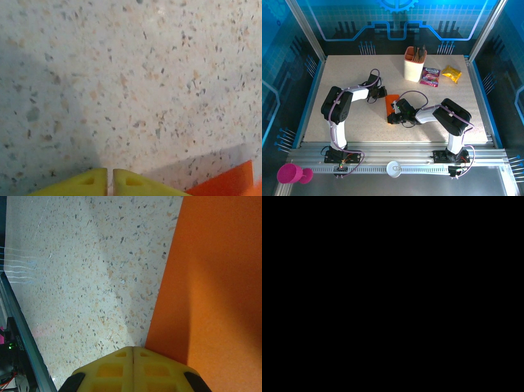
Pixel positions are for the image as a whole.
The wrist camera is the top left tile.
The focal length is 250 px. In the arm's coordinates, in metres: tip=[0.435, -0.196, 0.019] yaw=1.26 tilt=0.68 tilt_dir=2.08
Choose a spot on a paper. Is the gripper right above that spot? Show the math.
Paper: at (231, 190)
Going straight down, the gripper lands at: (103, 177)
Gap right in the picture: about 0.076 m
Gap up in the picture: about -0.019 m
Picture right, in the arm's axes = (cos(yaw), sin(yaw)) = (cos(1.26), sin(1.26)) = (0.306, 0.952)
Picture up, in the arm's axes = (-sin(yaw), cos(yaw)) = (-0.952, 0.306)
Move = gap right * picture right + gap up * picture up = 0.076 * (0.306, 0.952) + (-0.019) * (-0.952, 0.306) = (0.041, 0.067) m
New position = tip + move = (0.435, -0.196) + (0.041, 0.067) = (0.476, -0.129) m
Length of the move = sqrt(0.041^2 + 0.067^2) = 0.079 m
Lined up (within 0.02 m)? 0.079 >= 0.02, so no
